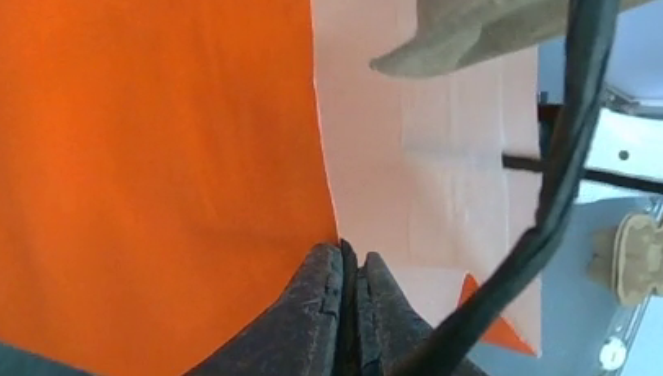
Input: I need to know which is nearer the camera, the surface at (72, 255) or the surface at (144, 165). Use a full sentence.
Output: Of the surface at (72, 255) and the surface at (144, 165), the lower depth value goes to the surface at (144, 165).
Input: Pick the farther one: the surface at (74, 303) or the surface at (162, 98). Use a full sentence.
Output: Of the surface at (74, 303) and the surface at (162, 98), the more remote from the camera is the surface at (74, 303).
Input: Compare the depth of the surface at (257, 182) and the surface at (644, 205). Which is farther? Use a full sentence.
Output: Comparing the surface at (257, 182) with the surface at (644, 205), the object at greater depth is the surface at (644, 205).
